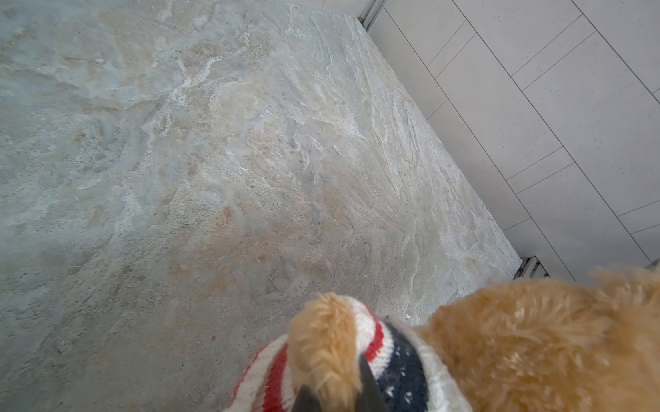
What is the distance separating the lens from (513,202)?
630 millimetres

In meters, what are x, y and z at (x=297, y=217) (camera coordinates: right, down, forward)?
(-0.043, 0.016, 0.352)

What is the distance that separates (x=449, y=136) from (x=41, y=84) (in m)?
0.73

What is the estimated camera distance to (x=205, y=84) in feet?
1.24

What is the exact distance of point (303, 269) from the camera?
0.32m

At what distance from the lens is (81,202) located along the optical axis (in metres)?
0.25

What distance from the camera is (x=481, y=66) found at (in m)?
0.61

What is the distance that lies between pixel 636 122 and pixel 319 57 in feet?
1.92

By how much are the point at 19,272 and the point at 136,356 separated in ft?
0.34

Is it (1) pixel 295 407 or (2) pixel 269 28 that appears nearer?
(1) pixel 295 407

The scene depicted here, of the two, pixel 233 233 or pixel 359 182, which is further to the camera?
pixel 359 182

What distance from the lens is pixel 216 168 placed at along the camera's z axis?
32.9 centimetres

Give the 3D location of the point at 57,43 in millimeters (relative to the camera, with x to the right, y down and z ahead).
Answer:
(-295, -165, 305)

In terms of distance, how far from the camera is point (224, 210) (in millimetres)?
309

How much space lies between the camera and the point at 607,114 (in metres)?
0.48

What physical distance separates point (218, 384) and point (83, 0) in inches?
17.70

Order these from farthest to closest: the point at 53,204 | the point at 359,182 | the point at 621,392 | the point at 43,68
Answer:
the point at 359,182 > the point at 43,68 > the point at 53,204 > the point at 621,392

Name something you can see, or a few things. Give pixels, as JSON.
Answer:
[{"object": "sleeve", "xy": [270, 391]}]
